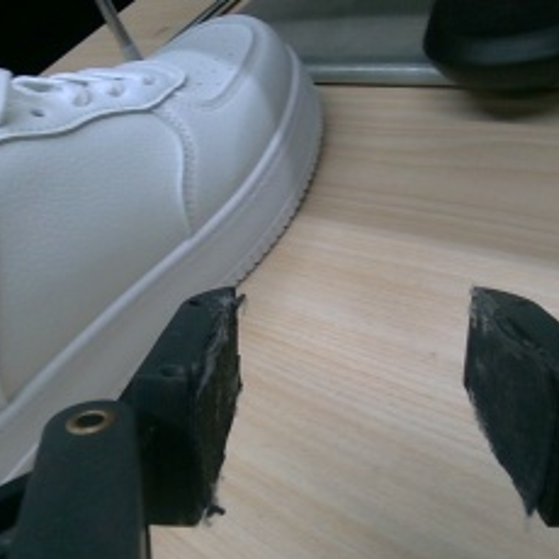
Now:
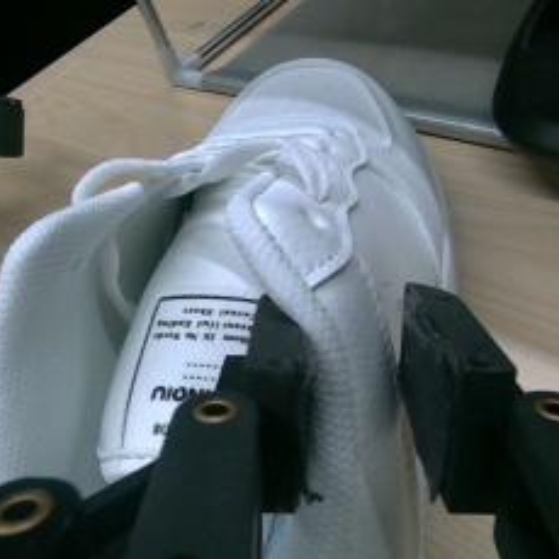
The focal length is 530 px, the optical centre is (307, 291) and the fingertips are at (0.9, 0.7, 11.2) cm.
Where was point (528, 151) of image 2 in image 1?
[457, 74]
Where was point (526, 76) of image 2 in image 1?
[450, 6]
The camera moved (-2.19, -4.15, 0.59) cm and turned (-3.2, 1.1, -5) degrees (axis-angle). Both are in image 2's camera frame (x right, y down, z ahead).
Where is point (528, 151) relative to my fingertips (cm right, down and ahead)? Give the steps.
In image 1: (457, 74)
Lens distortion: small
With the camera's turn undone = (457, 74) rotated by (3.2, -1.1, 5) degrees = (469, 54)
Disparity in y = 54 - 151 = -97 px
Pixels from centre = 54 - 291 = -237 px
Depth = (focal length * move down - pixels from centre * move ahead) / disparity = (530 * (-4.15) - (-237) * 0.59) / (-97) = (-2199.5 - (-139.83)) / (-97) = -2059.67 / (-97) = 21.2 cm
Right of the camera = (x - centre x) * depth / focal length = (528 - 307) * 21.2 / 530 = 8.8 cm
Down from the camera = (y - centre y) * depth / focal length = (151 - 291) * 21.2 / 530 = -5.6 cm
Offset = (right, down, depth) - fingertips = (8.8, -5.6, 21.2) - (0.9, 0.7, 11.2) = (7.9, -6.3, 10.0) cm
Between the fingers? no
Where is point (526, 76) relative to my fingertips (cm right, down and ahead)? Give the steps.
In image 1: (450, 6)
Lens distortion: small
With the camera's turn undone = (450, 6) rotated by (3.2, -1.1, 5) degrees = (470, -18)
Disparity in y = -18 - 76 = -94 px
Pixels from centre = -18 - 291 = -309 px
Depth = (focal length * move down - pixels from centre * move ahead) / disparity = (530 * (-4.15) - (-309) * 0.59) / (-94) = (-2199.5 - (-182.31)) / (-94) = -2017.19 / (-94) = 21.5 cm
Right of the camera = (x - centre x) * depth / focal length = (526 - 307) * 21.5 / 530 = 8.9 cm
Down from the camera = (y - centre y) * depth / focal length = (76 - 291) * 21.5 / 530 = -8.7 cm
Offset = (right, down, depth) - fingertips = (8.9, -8.7, 21.5) - (0.9, 0.7, 11.2) = (8.0, -9.4, 10.3) cm
Between the fingers? no
